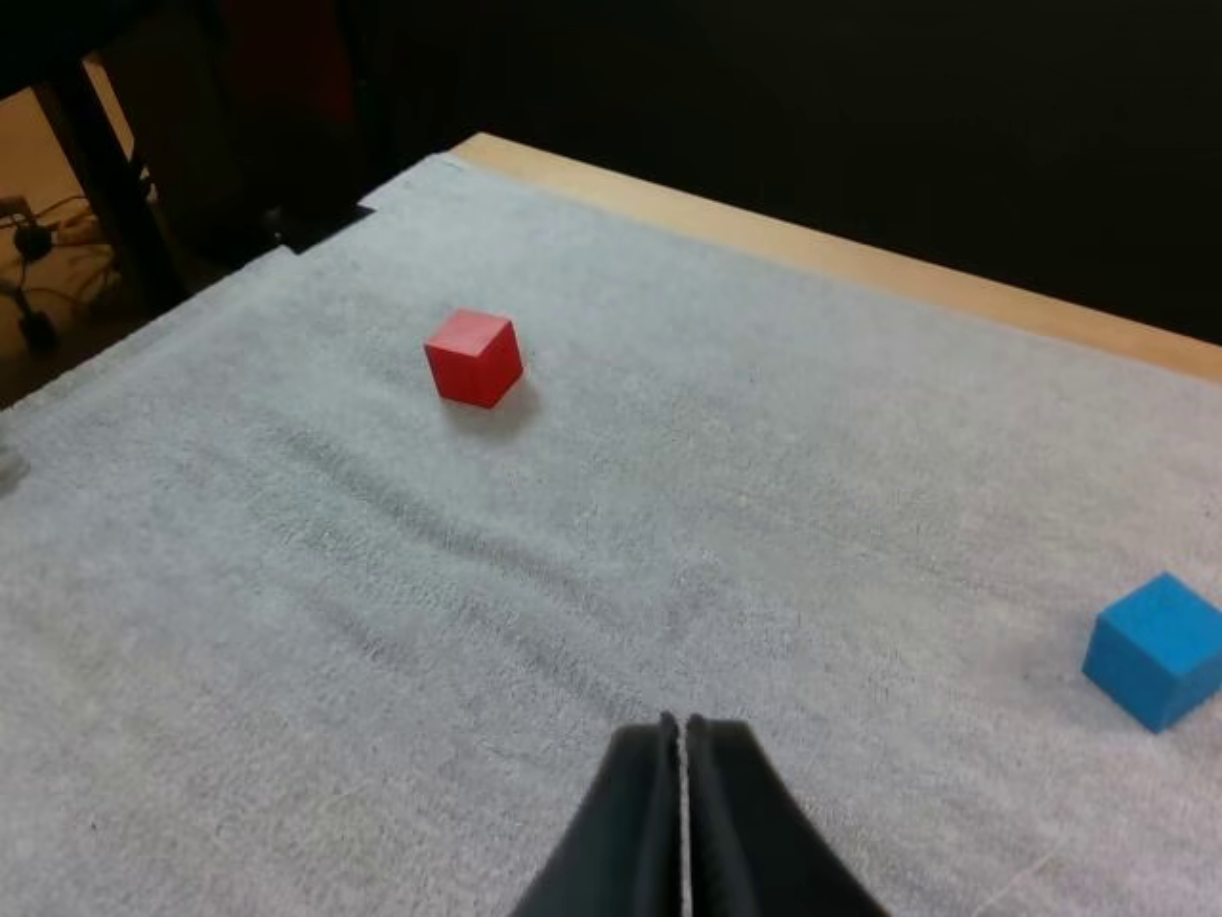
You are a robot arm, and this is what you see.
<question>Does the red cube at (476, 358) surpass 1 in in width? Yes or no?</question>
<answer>yes</answer>
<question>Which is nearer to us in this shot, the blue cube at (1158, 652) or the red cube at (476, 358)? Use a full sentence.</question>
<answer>Between the red cube at (476, 358) and the blue cube at (1158, 652), the nearer to the camera turns out to be the blue cube.</answer>
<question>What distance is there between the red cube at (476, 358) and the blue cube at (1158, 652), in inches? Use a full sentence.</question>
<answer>Between the red cube at (476, 358) and the blue cube at (1158, 652), the distance is 14.9 in.</answer>
